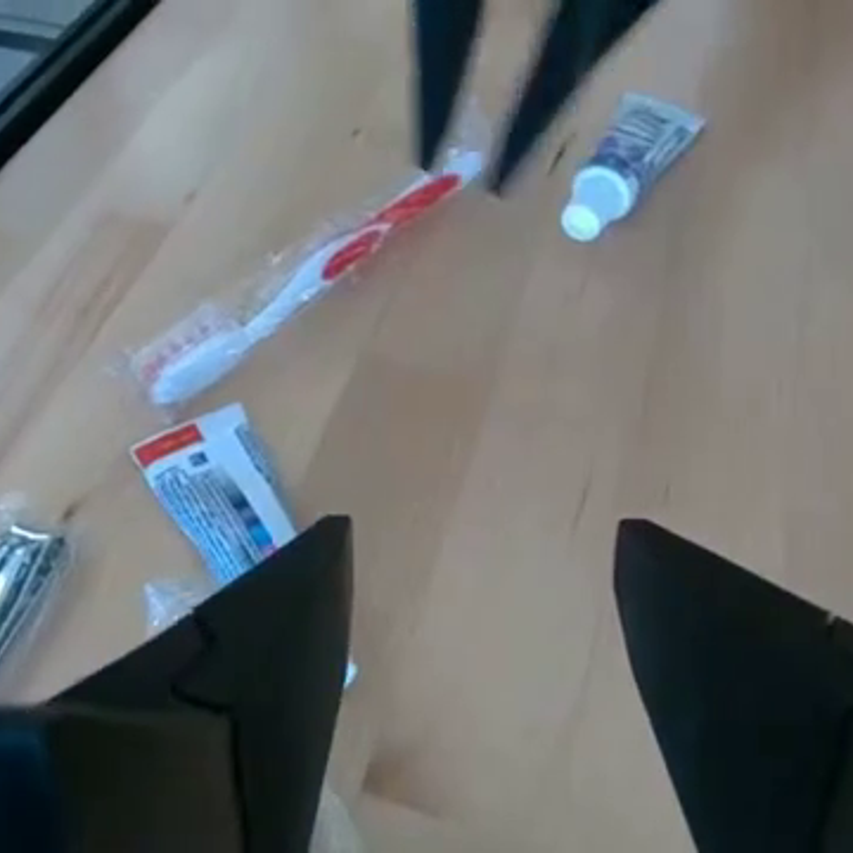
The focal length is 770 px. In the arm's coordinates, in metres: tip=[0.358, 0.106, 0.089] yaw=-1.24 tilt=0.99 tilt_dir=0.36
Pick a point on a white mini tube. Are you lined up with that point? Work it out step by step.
White mini tube: at (652, 131)
Spot straight below the gripper: (483, 736)
Error right in the picture ≈ 0.080 m
Error up in the picture ≈ 0.229 m
Picture right, in the arm's axes = (cos(yaw), sin(yaw)) = (cos(-1.24), sin(-1.24)) = (0.325, -0.946)
Picture up, in the arm's axes = (-sin(yaw), cos(yaw)) = (0.946, 0.325)
Move = error right · picture right + error up · picture up = 0.080 · (0.325, -0.946) + 0.229 · (0.946, 0.325) = (0.243, -0.001) m
Goal = tip + move = (0.358, 0.106) + (0.243, -0.001) = (0.601, 0.105) m
Length of the move = √(0.243² + (-0.001)²) = 0.243 m
Lined up (within 0.02 m)? 0.243 ≥ 0.02, so no
